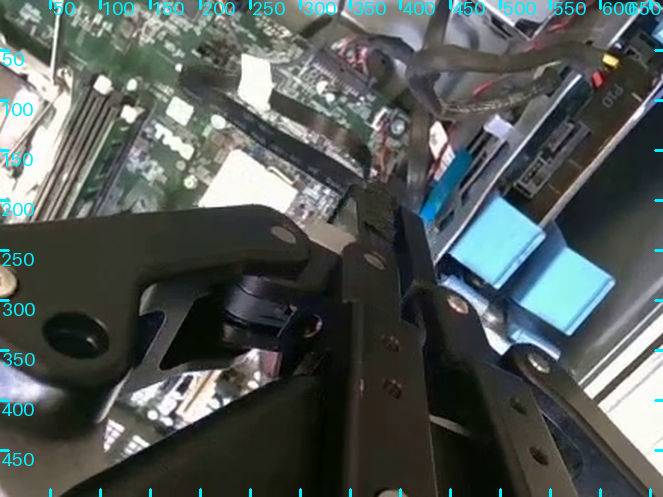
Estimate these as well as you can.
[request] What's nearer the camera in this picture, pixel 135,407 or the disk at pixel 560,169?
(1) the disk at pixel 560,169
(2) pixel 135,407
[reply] (1)
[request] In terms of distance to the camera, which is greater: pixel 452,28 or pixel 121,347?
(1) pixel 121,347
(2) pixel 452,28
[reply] (2)
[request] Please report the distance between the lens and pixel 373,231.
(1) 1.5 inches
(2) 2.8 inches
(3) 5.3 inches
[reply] (3)
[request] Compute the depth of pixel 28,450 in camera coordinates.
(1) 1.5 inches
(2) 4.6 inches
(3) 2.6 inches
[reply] (3)
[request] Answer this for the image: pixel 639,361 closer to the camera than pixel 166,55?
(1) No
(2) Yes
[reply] (2)
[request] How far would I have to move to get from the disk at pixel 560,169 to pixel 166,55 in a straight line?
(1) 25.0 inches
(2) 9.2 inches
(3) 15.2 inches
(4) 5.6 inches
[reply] (2)
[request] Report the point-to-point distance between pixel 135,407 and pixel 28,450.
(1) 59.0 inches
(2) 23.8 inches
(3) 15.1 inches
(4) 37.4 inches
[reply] (3)
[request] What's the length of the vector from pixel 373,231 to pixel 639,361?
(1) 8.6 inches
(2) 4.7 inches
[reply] (2)
